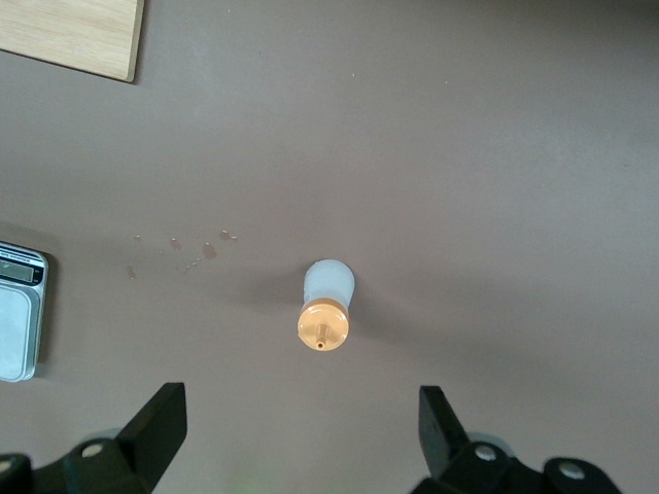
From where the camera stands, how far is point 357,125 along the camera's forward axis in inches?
20.58

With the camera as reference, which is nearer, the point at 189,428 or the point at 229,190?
the point at 229,190

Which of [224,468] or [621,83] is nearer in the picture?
[621,83]

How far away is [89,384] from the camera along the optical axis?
616 mm

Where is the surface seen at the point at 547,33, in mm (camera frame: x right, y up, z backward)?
(269, 269, -493)

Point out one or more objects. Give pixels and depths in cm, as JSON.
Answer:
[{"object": "bottle", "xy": [324, 313], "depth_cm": 40.9}]

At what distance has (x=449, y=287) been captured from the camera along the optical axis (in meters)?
0.56

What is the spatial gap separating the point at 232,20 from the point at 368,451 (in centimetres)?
64.9

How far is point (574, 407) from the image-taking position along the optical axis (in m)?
0.60

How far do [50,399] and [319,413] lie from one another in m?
0.43

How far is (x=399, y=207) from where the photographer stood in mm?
543

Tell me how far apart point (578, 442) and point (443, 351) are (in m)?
0.26

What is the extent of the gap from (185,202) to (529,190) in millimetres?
469

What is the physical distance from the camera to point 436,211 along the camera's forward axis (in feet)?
1.78

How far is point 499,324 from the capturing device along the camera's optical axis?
573mm

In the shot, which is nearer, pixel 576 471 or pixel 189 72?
pixel 576 471

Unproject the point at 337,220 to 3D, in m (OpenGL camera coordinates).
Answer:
(0.007, 0.039, -0.550)

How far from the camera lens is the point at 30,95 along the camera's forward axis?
52.8 centimetres
